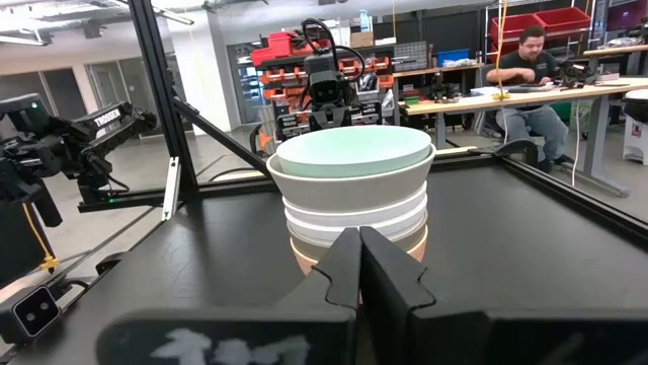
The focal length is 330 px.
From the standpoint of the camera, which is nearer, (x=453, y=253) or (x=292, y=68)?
(x=453, y=253)

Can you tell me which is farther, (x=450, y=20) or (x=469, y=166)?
(x=450, y=20)

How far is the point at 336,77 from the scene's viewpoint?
579 millimetres

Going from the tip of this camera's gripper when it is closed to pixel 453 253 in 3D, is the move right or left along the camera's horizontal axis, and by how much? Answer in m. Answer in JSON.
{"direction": "right", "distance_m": 0.157}

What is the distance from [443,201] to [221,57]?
5.341 metres

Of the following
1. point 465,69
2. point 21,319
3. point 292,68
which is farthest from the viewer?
point 465,69

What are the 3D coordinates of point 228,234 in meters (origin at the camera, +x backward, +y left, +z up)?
(-0.573, 0.168, -0.086)

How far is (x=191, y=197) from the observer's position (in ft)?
2.561

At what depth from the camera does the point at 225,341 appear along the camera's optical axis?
0.118 feet

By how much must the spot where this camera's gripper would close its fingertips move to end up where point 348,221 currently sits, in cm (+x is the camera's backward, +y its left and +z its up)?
(-18.2, -1.1, -1.4)

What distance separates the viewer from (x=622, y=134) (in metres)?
3.625

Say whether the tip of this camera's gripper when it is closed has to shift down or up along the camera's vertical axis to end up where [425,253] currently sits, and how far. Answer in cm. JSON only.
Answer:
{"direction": "down", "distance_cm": 7.3}

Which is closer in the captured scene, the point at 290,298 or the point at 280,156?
the point at 290,298

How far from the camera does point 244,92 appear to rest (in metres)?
5.324

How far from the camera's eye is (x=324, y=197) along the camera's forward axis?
0.286 m

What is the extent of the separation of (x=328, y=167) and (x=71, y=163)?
752 mm

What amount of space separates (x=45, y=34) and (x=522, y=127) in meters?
6.086

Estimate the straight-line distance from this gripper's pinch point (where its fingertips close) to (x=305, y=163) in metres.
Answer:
0.177

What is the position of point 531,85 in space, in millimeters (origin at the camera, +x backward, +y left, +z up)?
(-2555, -1618, 778)

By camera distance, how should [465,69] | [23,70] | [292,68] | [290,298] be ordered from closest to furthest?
[290,298]
[292,68]
[465,69]
[23,70]

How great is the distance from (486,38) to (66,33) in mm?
5756

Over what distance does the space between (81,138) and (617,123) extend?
15.612 feet

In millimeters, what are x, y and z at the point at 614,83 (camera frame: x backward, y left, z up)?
(-2420, -2150, 753)

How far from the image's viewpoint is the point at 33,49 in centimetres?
461.7

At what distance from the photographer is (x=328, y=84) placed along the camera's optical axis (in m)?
0.568

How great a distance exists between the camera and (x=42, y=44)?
4.576 metres

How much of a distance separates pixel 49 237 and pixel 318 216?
11.455 feet
